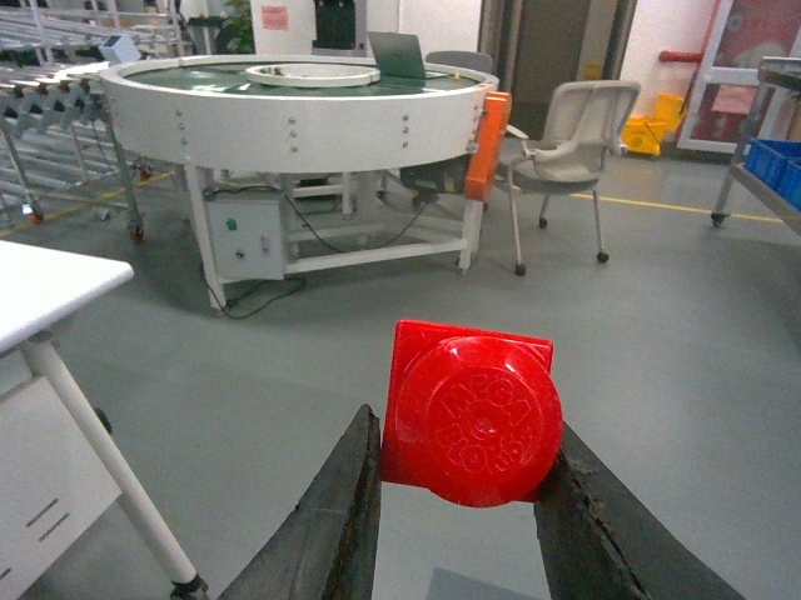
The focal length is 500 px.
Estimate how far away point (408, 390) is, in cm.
8.3
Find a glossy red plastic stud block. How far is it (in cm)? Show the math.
Pixel: (473, 409)
Edge pixels: (464, 504), (485, 330)
Size in pixels = √((485 - 464)² + (504 - 330)²) = 175 px
Real size ≈ 2.9 cm
Distance from the camera = focal length · real size / size in pixels = 500 · 2.9 / 175 = 8.3 cm
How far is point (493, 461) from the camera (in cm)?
7.9
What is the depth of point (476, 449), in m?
0.078
